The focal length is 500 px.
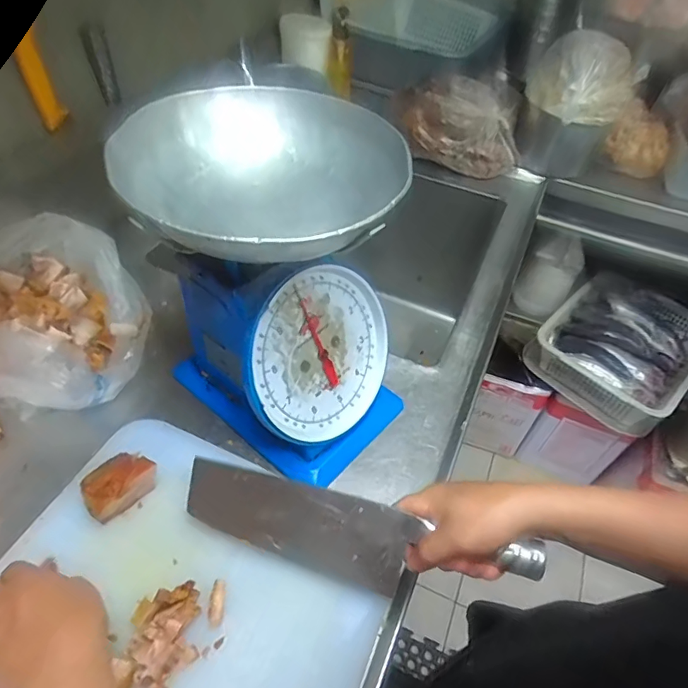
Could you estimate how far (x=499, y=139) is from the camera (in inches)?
41.10

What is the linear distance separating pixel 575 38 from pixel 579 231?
1.330ft

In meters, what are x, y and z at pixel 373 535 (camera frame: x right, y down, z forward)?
(0.027, 0.173, 0.447)

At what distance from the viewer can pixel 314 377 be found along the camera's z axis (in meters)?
0.552

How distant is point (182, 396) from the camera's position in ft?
2.255

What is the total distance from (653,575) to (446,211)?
848 millimetres

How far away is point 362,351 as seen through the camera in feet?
1.975

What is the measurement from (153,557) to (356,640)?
0.676 ft

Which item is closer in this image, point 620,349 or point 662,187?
point 662,187

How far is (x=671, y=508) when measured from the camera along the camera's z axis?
378 millimetres

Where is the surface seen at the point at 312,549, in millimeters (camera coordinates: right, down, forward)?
(-30, 192, 462)

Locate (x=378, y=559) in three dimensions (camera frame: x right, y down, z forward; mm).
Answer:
(31, 195, 448)

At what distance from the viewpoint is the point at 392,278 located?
1.273 meters

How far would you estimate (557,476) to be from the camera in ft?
4.840

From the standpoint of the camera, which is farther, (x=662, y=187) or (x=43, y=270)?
(x=662, y=187)

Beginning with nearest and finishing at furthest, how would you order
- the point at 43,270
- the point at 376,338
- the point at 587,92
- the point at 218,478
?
the point at 218,478, the point at 376,338, the point at 43,270, the point at 587,92

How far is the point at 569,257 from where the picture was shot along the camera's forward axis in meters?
1.335

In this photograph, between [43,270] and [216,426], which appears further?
[43,270]

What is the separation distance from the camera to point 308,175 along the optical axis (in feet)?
1.700

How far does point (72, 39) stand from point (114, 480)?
649 mm

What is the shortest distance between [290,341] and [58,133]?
1.758 ft

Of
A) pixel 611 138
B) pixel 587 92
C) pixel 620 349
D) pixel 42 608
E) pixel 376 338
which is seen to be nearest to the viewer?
pixel 42 608

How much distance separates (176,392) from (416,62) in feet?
3.035
